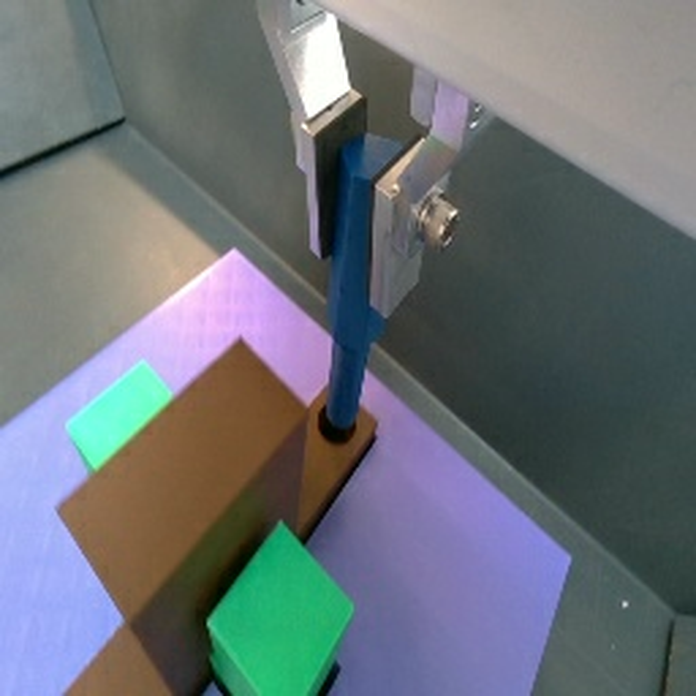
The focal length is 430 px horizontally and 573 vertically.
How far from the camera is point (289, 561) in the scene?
0.126m

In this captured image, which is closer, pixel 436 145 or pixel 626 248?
pixel 436 145

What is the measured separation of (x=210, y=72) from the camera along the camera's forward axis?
34.2 centimetres

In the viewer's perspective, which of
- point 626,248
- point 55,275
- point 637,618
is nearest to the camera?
point 626,248

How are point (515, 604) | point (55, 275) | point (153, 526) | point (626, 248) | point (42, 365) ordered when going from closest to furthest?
point (153, 526) < point (515, 604) < point (626, 248) < point (42, 365) < point (55, 275)

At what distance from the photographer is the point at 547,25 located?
0.200 feet

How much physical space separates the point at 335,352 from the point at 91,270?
237 mm

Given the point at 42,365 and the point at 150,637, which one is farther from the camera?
the point at 42,365

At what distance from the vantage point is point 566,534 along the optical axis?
10.44 inches

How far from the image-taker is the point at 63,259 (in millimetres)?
319

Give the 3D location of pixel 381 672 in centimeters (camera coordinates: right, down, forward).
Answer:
(1.6, 9.5, 16.4)

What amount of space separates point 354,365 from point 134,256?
0.235 metres

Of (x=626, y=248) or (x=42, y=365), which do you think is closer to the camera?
(x=626, y=248)

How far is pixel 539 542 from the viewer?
0.200m

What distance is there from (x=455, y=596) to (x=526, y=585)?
0.034 metres

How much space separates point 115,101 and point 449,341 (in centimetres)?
36.9

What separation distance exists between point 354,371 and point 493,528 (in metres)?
0.090

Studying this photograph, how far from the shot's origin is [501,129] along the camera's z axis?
237 mm

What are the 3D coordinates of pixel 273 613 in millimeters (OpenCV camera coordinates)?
(-19, 56, 119)

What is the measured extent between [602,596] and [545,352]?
0.371 ft

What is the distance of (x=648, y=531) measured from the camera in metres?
0.246

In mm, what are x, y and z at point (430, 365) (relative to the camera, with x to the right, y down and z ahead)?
(64, 10, 300)

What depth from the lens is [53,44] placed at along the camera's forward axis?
384mm
